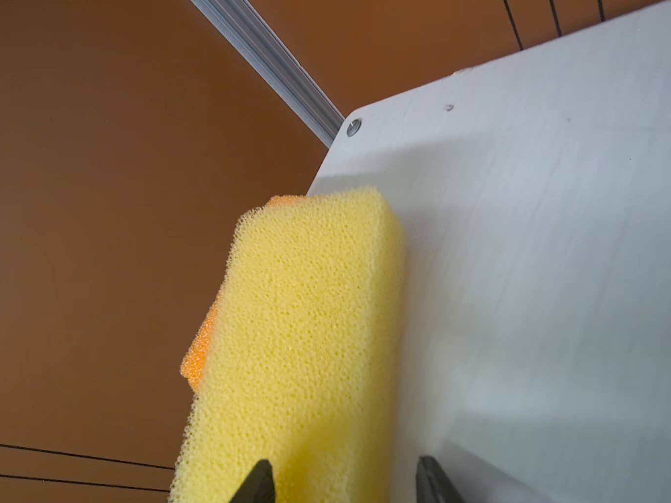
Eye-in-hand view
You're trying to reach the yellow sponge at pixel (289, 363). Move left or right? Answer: left
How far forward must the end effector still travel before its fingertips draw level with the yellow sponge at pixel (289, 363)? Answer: around 3.1 centimetres
